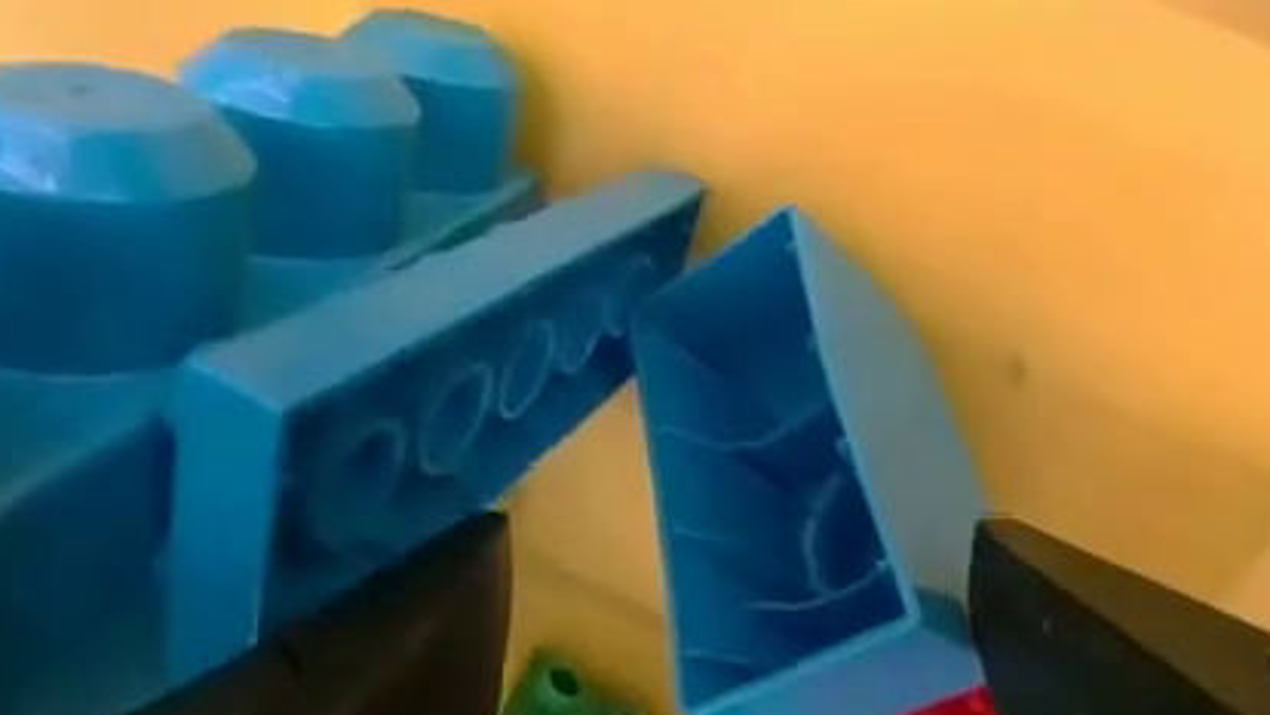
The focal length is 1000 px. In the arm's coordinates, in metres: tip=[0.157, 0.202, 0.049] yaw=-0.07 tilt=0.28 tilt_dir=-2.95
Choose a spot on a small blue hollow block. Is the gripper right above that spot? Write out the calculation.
Small blue hollow block: at (799, 492)
Where the gripper would land: (791, 427)
Gap right in the picture ≈ 0.002 m
Gap up in the picture ≈ -0.009 m
Picture right, in the arm's axes = (cos(yaw), sin(yaw)) = (cos(-0.07), sin(-0.07)) = (0.998, -0.070)
Picture up, in the arm's axes = (-sin(yaw), cos(yaw)) = (0.070, 0.998)
Move = gap right × picture right + gap up × picture up = 0.002 × (0.998, -0.070) + (-0.009) × (0.070, 0.998) = (0.001, -0.009) m
Goal = tip + move = (0.157, 0.202) + (0.001, -0.009) = (0.158, 0.193) m
Length of the move = √(0.001² + (-0.009)²) = 0.009 m
Lined up (within 0.02 m)? 0.009 < 0.02, so yes
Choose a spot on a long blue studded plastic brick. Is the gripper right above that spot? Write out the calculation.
Long blue studded plastic brick: at (99, 289)
Where the gripper would land: (791, 427)
Gap right in the picture ≈ -0.048 m
Gap up in the picture ≈ 0.036 m
Picture right, in the arm's axes = (cos(yaw), sin(yaw)) = (cos(-0.07), sin(-0.07)) = (0.998, -0.070)
Picture up, in the arm's axes = (-sin(yaw), cos(yaw)) = (0.070, 0.998)
Move = gap right × picture right + gap up × picture up = -0.048 × (0.998, -0.070) + 0.036 × (0.070, 0.998) = (-0.045, 0.039) m
Goal = tip + move = (0.157, 0.202) + (-0.045, 0.039) = (0.112, 0.241) m
Length of the move = √((-0.045)² + 0.039²) = 0.060 m
Lined up (within 0.02 m)? 0.060 ≥ 0.02, so no
